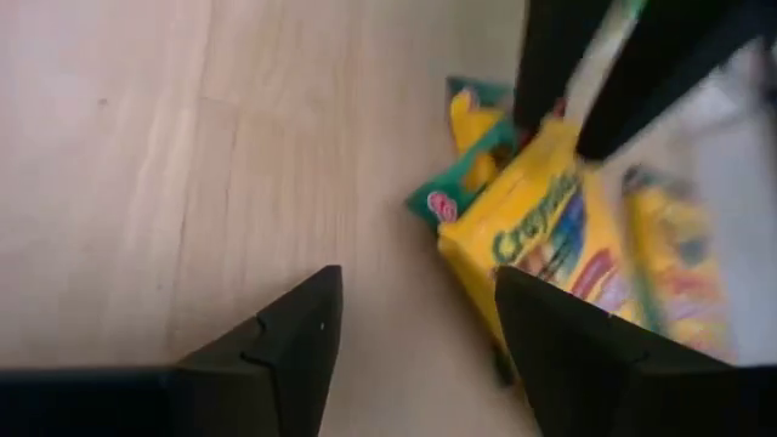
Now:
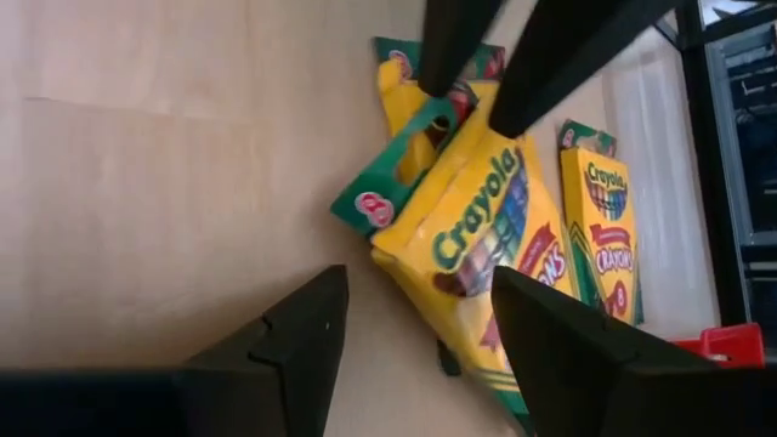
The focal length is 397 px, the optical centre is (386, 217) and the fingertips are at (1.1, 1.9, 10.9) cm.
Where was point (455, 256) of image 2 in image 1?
[512, 257]
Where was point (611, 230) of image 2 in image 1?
[688, 277]
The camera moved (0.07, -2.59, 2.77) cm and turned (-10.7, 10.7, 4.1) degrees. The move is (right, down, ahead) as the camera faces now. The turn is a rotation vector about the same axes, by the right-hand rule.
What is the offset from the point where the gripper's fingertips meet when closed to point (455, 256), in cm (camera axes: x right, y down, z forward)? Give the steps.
Same point in image 1: (512, 257)
Lens distortion: small
Corrected for the turn = (512, 257) rotated by (10.7, -10.7, -4.1) degrees = (434, 176)
Shift in y = 176 − 256 = -80 px
Pixels from centre = 176 − 217 = -41 px
Depth = (focal length × move down − pixels from centre × move ahead) / shift = (397 × (-2.59) − (-41) × 2.77) / (-80) = (-1028.23 − (-113.57)) / (-80) = -914.66 / (-80) = 11.4 cm
Right of the camera = (x − centre x) × depth / focal length = (455 − 386) × 11.4 / 397 = 2.0 cm
Down from the camera = (y − centre y) × depth / focal length = (256 − 217) × 11.4 / 397 = 1.1 cm
Offset = (right, down, depth) − fingertips = (2.0, 1.1, 11.4) − (1.1, 1.9, 10.9) = (0.9, -0.8, 0.5) cm
Would the fingertips close on that exact spot? maybe
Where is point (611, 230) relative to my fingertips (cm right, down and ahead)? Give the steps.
Same point in image 1: (688, 277)
Lens distortion: small
Corrected for the turn = (688, 277) rotated by (10.7, -10.7, -4.1) degrees = (584, 183)
Shift in y = 183 − 230 = -47 px
Pixels from centre = 183 − 217 = -34 px
Depth = (focal length × move down − pixels from centre × move ahead) / shift = (397 × (-2.59) − (-34) × 2.77) / (-47) = (-1028.23 − (-94.18)) / (-47) = -934.05 / (-47) = 19.9 cm
Right of the camera = (x − centre x) × depth / focal length = (611 − 386) × 19.9 / 397 = 11.3 cm
Down from the camera = (y − centre y) × depth / focal length = (230 − 217) × 19.9 / 397 = 0.7 cm
Offset = (right, down, depth) − fingertips = (11.3, 0.7, 19.9) − (1.1, 1.9, 10.9) = (10.2, -1.2, 9.0) cm
Would the fingertips close on that exact spot? no
